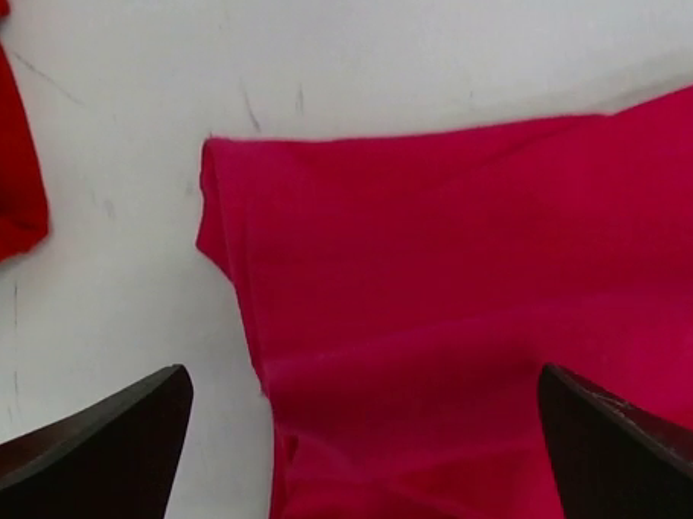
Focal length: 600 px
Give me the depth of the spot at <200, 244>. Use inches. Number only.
9.5
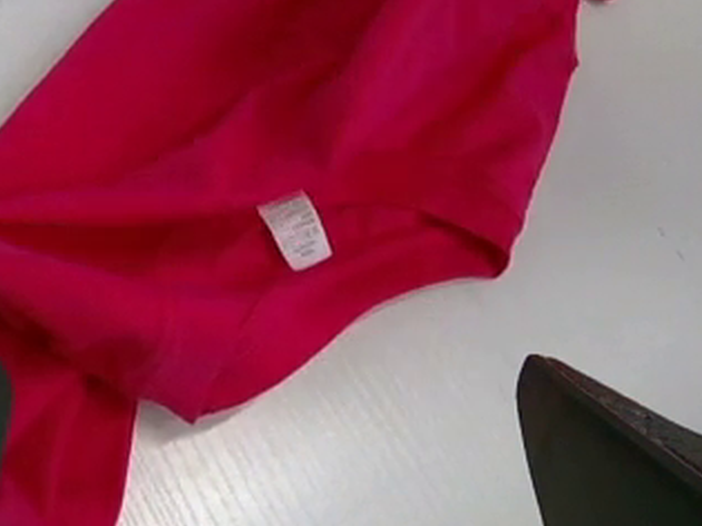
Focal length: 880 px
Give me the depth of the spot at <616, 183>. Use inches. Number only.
17.2
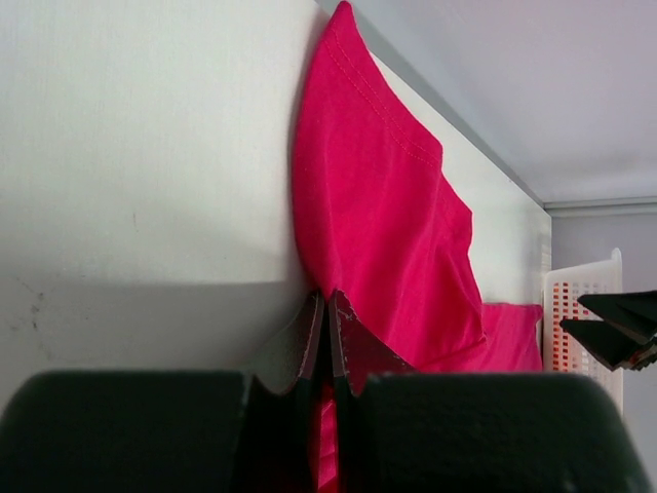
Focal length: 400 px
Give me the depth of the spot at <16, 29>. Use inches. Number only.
3.2
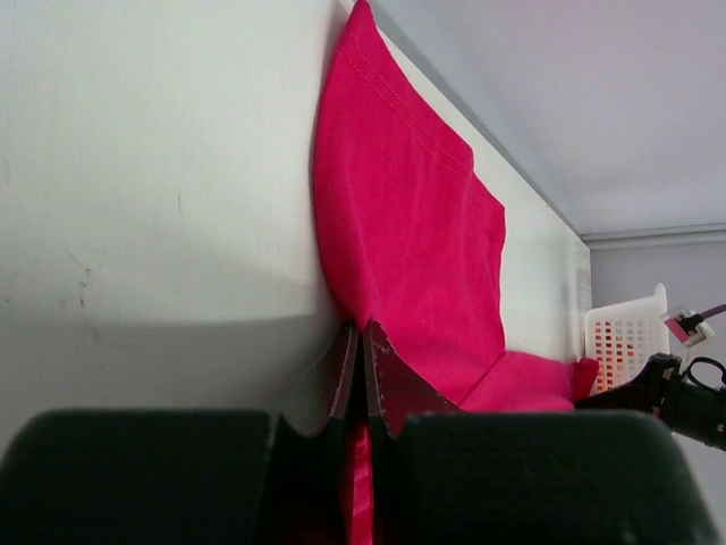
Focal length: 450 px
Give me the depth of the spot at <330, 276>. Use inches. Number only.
6.0
